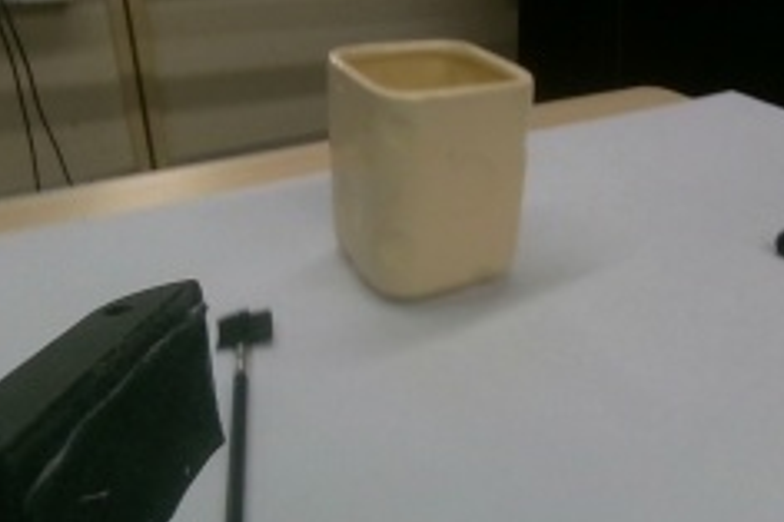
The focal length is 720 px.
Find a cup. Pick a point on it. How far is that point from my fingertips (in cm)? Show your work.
Where the fingertips would meet: at (540, 307), depth ~ 11.4 cm
Cup: at (426, 167), depth ~ 32.2 cm
Ahead = object depth - fingertip depth = 32.2 - 11.4 = 20.8 cm
Right of the fingertips ~ -3.3 cm
Down from the fingertips ~ -4.8 cm
Total distance = sqrt(ahead**2 + right**2 + down**2) = sqrt(20.8**2 + (-3.3)**2 + (-4.8)**2) = 21.6 cm
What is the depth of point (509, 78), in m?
0.349
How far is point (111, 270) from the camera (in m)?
0.372
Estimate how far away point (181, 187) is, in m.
0.507
